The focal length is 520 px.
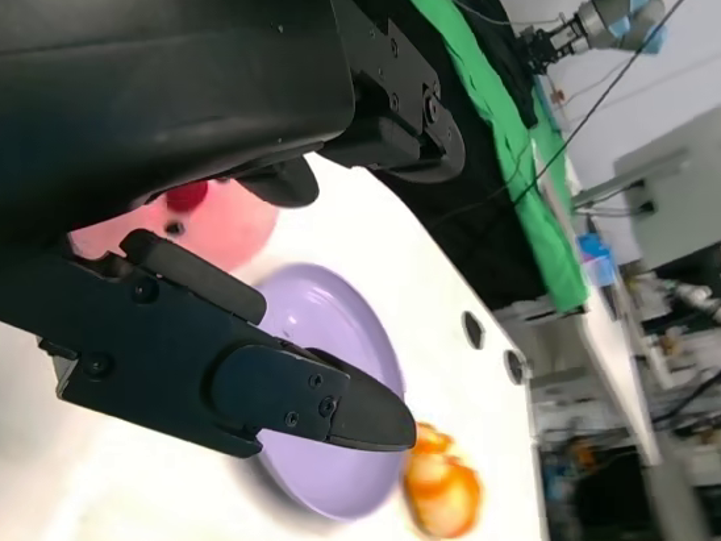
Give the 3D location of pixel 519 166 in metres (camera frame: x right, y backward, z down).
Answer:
(0.307, -1.004, -0.201)

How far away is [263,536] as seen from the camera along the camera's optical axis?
1.119ft

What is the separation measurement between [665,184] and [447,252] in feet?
2.830

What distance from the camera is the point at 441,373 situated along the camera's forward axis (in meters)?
0.646

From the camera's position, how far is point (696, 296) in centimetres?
229.6

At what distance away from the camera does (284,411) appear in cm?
10.1

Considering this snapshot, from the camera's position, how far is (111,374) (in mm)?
83

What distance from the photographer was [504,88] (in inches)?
45.12

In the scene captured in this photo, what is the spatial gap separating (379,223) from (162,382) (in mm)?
568

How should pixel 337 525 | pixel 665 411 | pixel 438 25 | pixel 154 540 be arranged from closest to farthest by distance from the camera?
pixel 154 540 < pixel 337 525 < pixel 438 25 < pixel 665 411

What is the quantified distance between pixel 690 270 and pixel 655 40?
1616mm

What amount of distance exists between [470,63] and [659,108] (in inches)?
47.69

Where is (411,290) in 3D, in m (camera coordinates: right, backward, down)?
(0.064, -0.655, 0.025)

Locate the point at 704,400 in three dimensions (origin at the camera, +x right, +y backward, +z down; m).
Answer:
(1.648, -2.471, 0.625)

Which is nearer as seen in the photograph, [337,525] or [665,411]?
[337,525]

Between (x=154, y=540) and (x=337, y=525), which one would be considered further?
(x=337, y=525)

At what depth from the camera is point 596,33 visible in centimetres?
120.9

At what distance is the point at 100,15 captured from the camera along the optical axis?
0.059 m

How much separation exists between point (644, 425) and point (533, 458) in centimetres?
89.1

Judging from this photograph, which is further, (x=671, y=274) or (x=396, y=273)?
(x=671, y=274)

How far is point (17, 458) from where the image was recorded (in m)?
0.237

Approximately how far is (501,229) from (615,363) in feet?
2.015

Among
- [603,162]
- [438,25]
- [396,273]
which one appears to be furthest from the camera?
[603,162]
